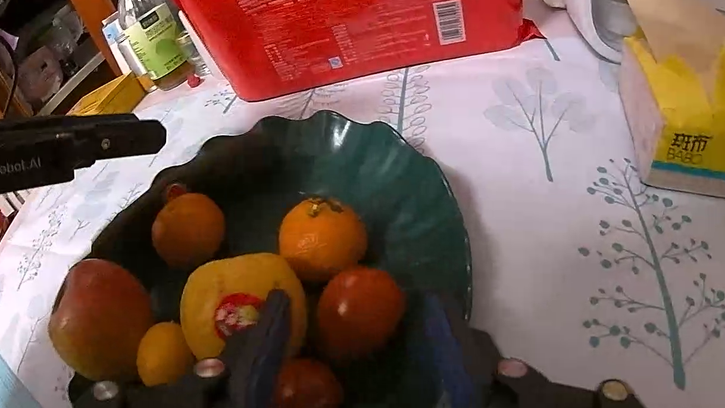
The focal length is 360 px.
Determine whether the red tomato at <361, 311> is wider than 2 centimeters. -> Yes.
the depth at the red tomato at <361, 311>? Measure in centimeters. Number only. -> 13.4
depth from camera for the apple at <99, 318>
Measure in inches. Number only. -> 5.3
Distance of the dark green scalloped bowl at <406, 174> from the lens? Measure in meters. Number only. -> 0.187
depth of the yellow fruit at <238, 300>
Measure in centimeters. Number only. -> 12.1
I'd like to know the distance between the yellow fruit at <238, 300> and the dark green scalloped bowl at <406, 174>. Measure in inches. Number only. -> 4.2
